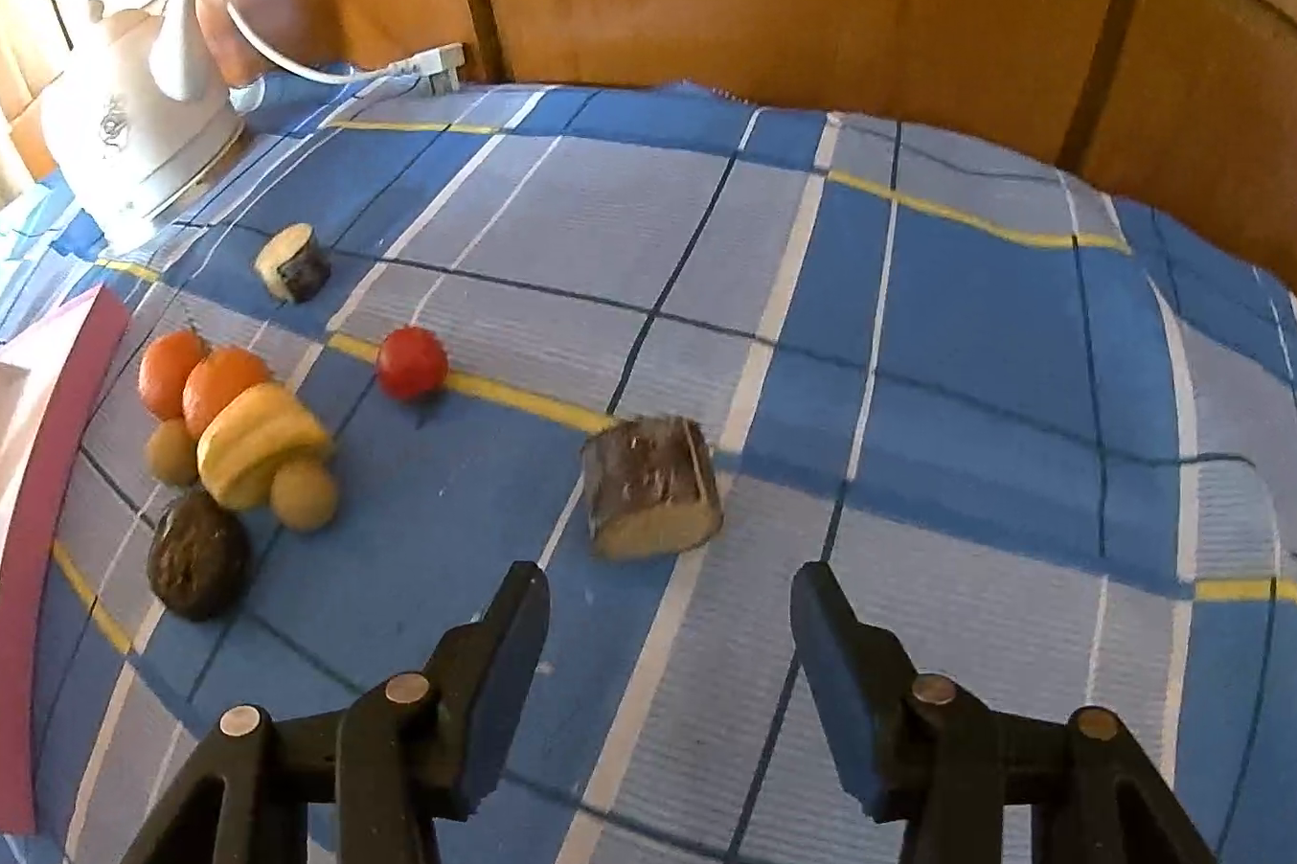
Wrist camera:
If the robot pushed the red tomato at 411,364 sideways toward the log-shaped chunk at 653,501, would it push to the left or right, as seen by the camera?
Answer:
Right.
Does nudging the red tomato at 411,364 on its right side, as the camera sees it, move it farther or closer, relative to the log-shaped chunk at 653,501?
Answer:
Farther.
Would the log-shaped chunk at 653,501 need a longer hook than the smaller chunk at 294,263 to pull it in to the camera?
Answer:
No.
